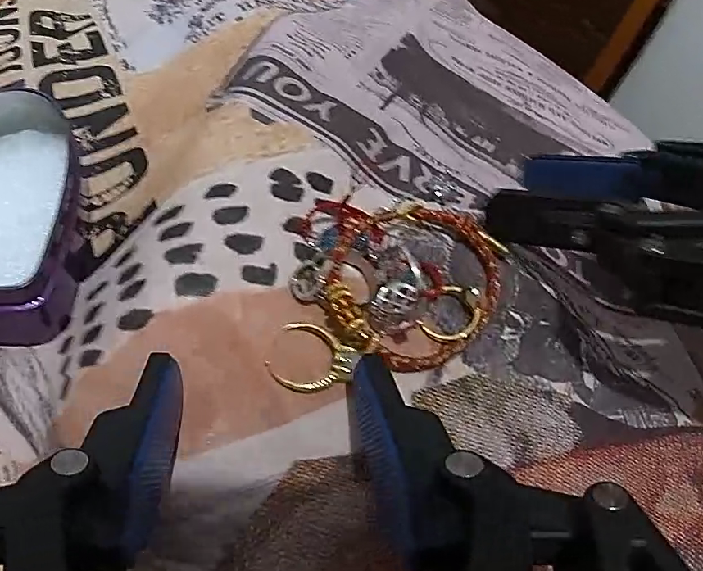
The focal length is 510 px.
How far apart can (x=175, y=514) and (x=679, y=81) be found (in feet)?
4.170

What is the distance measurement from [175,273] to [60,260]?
0.145 feet

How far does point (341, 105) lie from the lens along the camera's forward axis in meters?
0.201

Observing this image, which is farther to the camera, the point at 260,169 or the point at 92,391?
the point at 260,169

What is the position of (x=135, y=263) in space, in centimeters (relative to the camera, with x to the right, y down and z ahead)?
(-6.7, -0.6, 14.6)

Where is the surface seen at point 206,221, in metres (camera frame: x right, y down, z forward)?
(-0.044, -0.020, 0.150)

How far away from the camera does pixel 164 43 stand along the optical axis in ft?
0.772

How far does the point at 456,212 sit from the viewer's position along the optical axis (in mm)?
188

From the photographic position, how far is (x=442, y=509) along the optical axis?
7.6 centimetres

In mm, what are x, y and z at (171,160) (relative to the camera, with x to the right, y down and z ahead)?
(-68, -48, 179)

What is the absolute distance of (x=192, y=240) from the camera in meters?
0.145

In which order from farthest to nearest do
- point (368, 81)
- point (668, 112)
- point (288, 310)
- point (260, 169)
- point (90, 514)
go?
point (668, 112), point (368, 81), point (260, 169), point (288, 310), point (90, 514)

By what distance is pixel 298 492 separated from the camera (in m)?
0.108

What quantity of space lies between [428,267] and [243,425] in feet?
0.260

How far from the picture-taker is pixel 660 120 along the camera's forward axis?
100.7cm

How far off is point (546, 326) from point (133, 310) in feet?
0.424

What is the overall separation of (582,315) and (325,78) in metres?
0.147

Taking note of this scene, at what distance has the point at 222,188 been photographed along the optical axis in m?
0.158

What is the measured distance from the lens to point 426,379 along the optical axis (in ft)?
0.457

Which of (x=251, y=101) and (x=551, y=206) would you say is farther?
(x=251, y=101)

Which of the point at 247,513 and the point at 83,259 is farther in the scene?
the point at 83,259

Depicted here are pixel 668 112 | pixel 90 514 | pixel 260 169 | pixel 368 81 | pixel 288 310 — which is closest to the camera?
pixel 90 514

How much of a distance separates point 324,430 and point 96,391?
0.061 m
